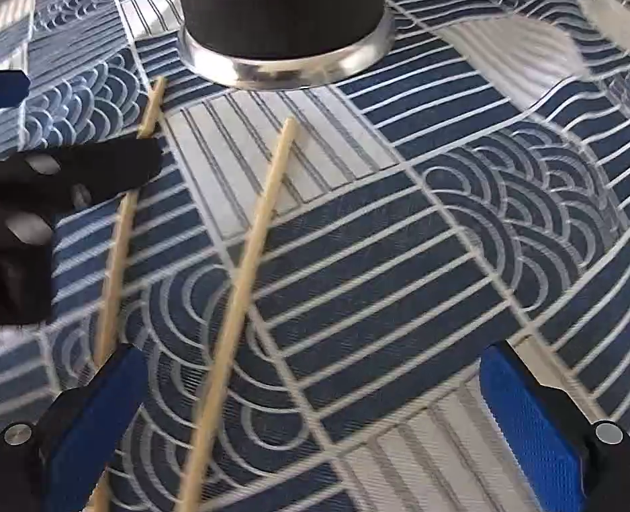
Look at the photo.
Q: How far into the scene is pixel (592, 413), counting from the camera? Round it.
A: 11 centimetres
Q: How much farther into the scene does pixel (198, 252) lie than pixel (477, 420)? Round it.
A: 3 centimetres
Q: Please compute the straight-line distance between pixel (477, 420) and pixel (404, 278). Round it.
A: 5 centimetres
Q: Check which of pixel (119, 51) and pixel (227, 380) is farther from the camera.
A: pixel (119, 51)
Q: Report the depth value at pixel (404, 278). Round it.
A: 13 centimetres
